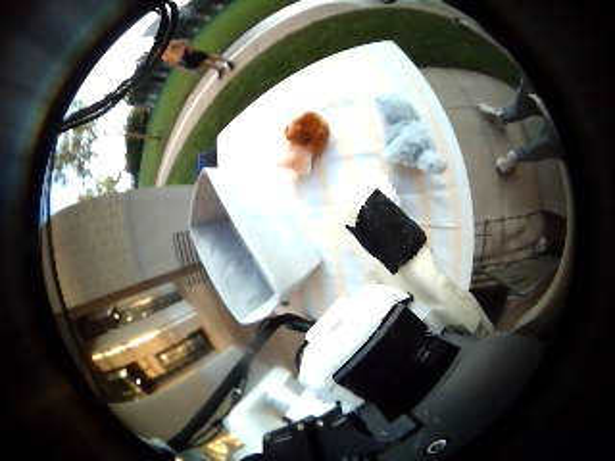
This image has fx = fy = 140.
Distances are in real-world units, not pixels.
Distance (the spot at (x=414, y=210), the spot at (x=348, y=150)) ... 18 cm
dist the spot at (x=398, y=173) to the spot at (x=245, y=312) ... 48 cm
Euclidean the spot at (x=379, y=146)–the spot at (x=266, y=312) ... 39 cm
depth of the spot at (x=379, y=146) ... 24 cm
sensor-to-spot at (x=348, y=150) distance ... 28 cm
